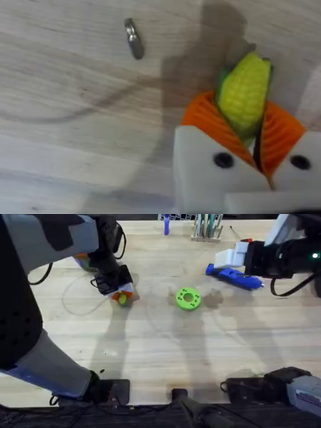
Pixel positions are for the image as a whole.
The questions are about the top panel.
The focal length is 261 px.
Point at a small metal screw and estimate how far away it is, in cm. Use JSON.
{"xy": [133, 39], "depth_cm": 17.1}
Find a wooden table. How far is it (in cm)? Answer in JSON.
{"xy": [36, 65], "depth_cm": 17.8}
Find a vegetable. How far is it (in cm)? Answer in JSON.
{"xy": [244, 93], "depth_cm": 17.2}
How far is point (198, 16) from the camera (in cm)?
16.6
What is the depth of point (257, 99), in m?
0.172
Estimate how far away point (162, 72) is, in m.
0.185
